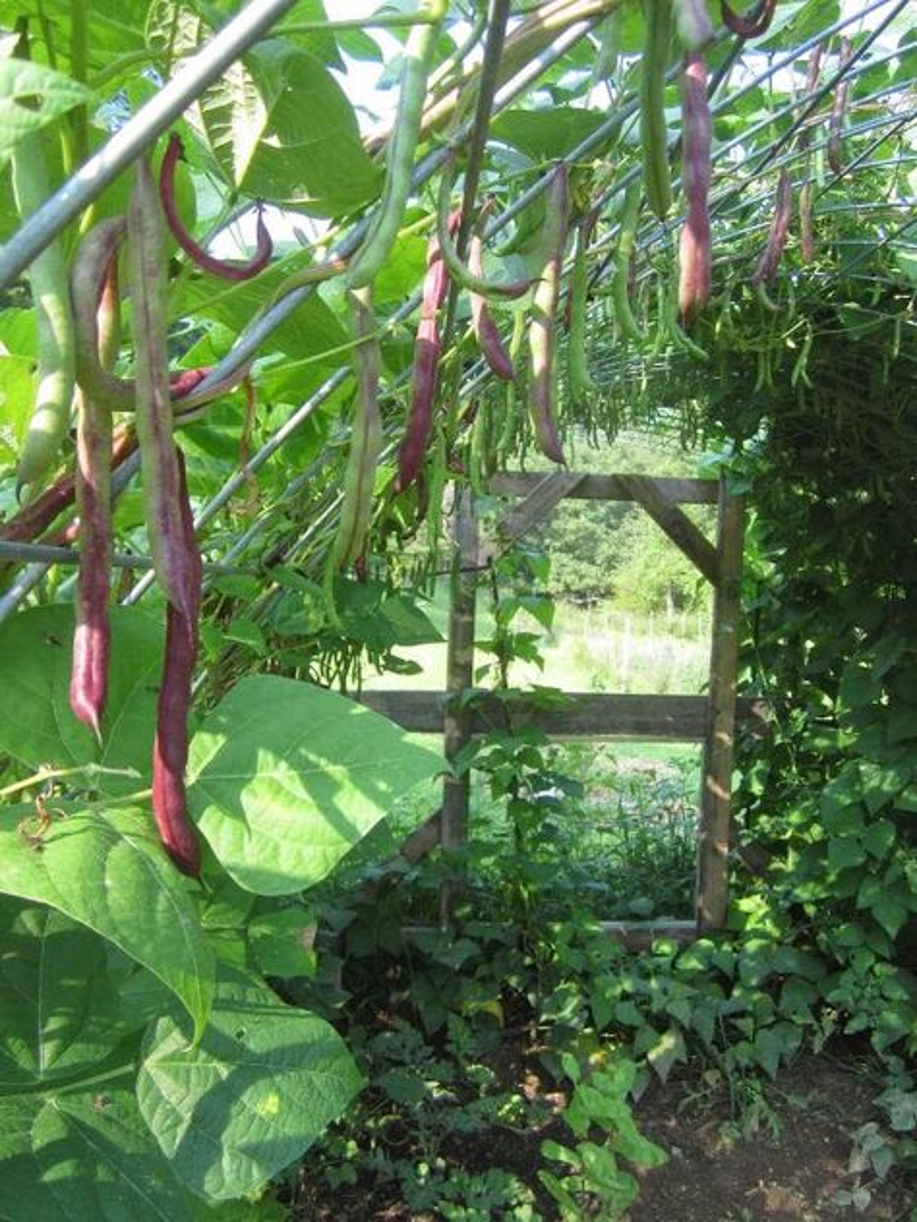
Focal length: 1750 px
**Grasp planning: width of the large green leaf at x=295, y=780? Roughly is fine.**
93 millimeters.

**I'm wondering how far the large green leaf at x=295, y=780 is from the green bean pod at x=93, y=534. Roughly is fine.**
122 millimeters.

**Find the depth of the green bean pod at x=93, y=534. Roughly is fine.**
624 millimeters.

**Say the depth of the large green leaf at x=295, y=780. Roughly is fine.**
667 millimeters.

